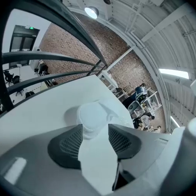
**What is the distance between the camera and the spot at column 78, row 48?
(a) 4.5 feet (b) 7.1 feet**
(b) 7.1 feet

**depth from camera for the slipper at column 94, row 116
(a) 0.4 feet (b) 0.7 feet (c) 0.2 feet (d) 0.1 feet**
(b) 0.7 feet

**Does the spot at column 50, row 93 or the spot at column 143, row 108 sit farther from the camera?
(a) the spot at column 50, row 93 (b) the spot at column 143, row 108**
(b) the spot at column 143, row 108

**Quick check: how far is the slipper at column 94, row 116 from the spot at column 61, row 78?
(a) 124.6 feet (b) 57.0 feet (c) 11.9 feet (d) 26.0 feet**
(c) 11.9 feet

**So how far away from us is the spot at column 96, row 60 in this picture?
(a) 4.0 feet (b) 7.9 feet**
(b) 7.9 feet

**Depth to the spot at column 85, row 144, please.
(a) 0.7 feet (b) 1.3 feet (c) 0.4 feet (d) 2.2 feet**
(c) 0.4 feet

**Estimate the camera's range to the spot at column 61, row 78.
(a) 9.5 feet (b) 5.8 feet**
(a) 9.5 feet

**Calculate the distance from the spot at column 96, row 60 to the spot at column 50, row 93.
(a) 3.7 feet (b) 2.4 feet (c) 9.3 feet (d) 5.9 feet**
(c) 9.3 feet

